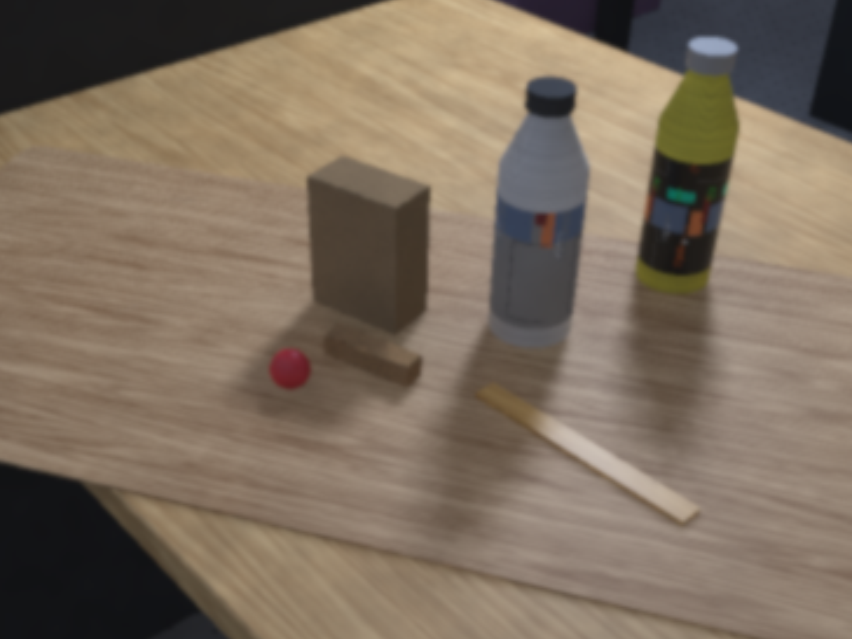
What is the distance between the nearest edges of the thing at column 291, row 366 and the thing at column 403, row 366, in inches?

1.0

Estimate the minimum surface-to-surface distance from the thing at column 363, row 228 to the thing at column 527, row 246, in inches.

1.7

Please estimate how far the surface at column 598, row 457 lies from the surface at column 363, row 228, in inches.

8.3

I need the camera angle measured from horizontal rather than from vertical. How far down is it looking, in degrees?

34

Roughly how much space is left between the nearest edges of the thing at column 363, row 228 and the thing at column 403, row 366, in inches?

1.1

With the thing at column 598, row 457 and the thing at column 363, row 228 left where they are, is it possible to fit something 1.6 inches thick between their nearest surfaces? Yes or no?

yes

